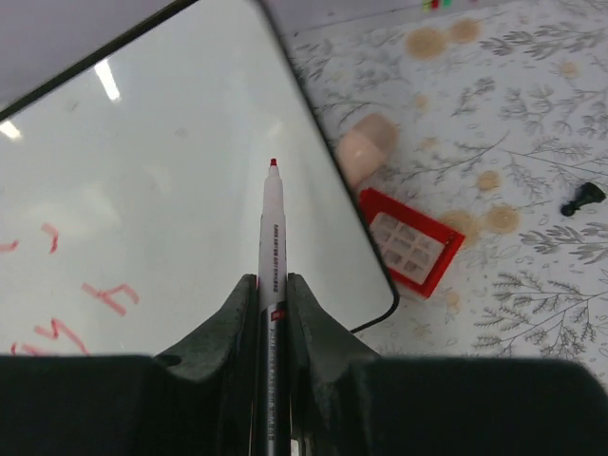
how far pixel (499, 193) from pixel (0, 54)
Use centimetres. 59.3 centimetres
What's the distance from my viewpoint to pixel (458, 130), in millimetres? 420 millimetres
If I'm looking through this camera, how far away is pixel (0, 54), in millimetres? 479 millimetres
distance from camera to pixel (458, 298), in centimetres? 38.9 centimetres
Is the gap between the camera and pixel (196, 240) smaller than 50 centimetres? yep
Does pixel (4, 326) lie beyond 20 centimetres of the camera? yep
